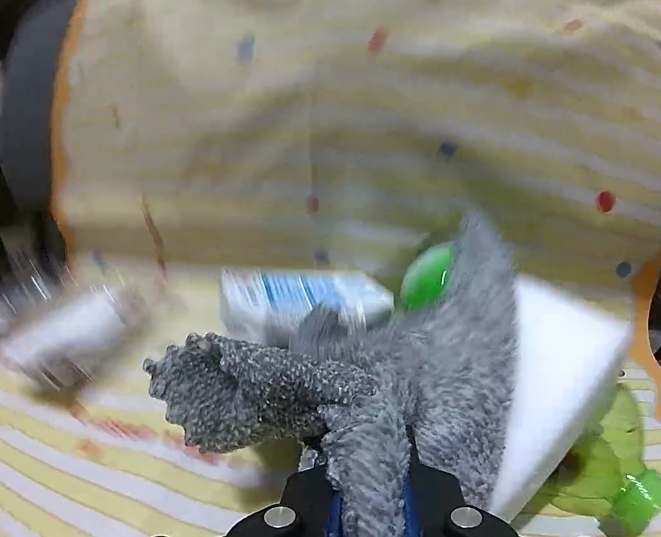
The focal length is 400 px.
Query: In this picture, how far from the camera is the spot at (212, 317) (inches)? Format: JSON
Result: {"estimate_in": 12.0}
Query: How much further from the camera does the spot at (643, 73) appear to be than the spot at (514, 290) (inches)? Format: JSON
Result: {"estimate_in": 2.0}
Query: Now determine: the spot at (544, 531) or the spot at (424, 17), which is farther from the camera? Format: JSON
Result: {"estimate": "spot at (424, 17)"}
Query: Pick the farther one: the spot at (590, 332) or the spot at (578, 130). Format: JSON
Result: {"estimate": "spot at (578, 130)"}
